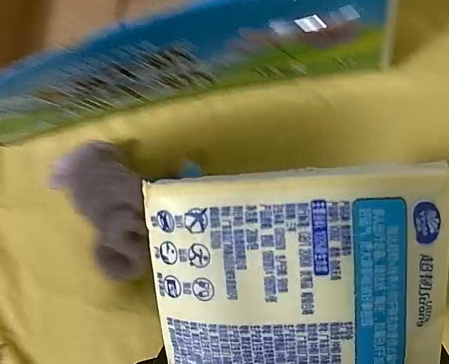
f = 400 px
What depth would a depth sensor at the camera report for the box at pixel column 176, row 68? Close to 21.5 centimeters.
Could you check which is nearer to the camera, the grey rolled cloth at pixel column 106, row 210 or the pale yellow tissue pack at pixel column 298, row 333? The closer one is the pale yellow tissue pack.
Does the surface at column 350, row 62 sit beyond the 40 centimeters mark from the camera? no
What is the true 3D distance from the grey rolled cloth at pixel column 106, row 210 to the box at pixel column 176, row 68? Approximately 9.3 centimeters.
